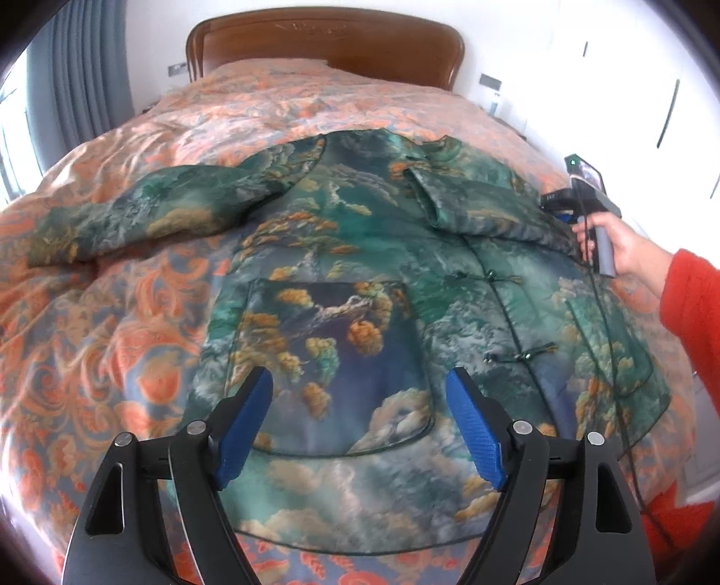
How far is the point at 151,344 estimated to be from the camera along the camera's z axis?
0.652ft

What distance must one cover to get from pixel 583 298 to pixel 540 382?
6.82 inches

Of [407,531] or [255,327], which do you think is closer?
[407,531]

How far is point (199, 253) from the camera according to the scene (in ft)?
0.903

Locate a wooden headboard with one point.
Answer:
(324,42)

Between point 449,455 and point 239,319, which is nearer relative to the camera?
point 449,455

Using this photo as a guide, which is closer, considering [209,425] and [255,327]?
[209,425]

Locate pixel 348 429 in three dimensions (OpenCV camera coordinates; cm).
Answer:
(-0.5, 7.9, 15.3)

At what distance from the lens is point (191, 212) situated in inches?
10.62

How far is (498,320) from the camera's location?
23.1 centimetres

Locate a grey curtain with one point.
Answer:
[80, 90]

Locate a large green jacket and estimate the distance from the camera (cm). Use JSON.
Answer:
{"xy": [360, 278], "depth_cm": 23.9}

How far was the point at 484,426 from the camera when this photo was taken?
0.073m

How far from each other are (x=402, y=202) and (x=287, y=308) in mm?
220

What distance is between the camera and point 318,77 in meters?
1.065

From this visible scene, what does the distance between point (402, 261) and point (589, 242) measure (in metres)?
0.298

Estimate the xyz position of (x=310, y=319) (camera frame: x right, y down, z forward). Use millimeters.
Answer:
(-35, 15, 205)

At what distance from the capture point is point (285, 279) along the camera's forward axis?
230 millimetres

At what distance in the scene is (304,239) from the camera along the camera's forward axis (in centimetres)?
26.6

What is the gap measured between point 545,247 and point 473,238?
128mm
